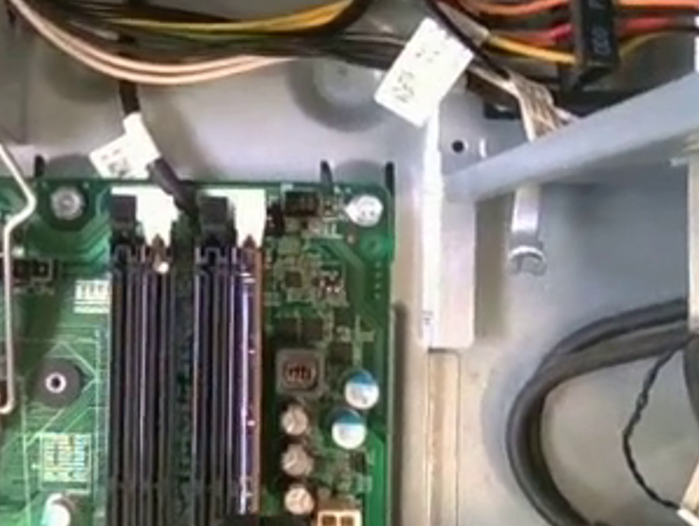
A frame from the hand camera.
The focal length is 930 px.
pixel [162, 354] distance from viewpoint = 21.5 centimetres
lens-to-pixel [253, 365] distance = 21.4 centimetres
pixel [113, 218] camera distance = 20.1 centimetres
Euclidean distance pixel [426, 342] to pixel [253, 365] = 4.7 centimetres
camera depth of pixel [426, 342] = 23.7 centimetres
spatial distance pixel [428, 227] to pixel [113, 218] = 8.1 centimetres
depth of pixel [267, 178] = 23.4 centimetres
pixel [428, 227] depth (from camera) = 23.8 centimetres
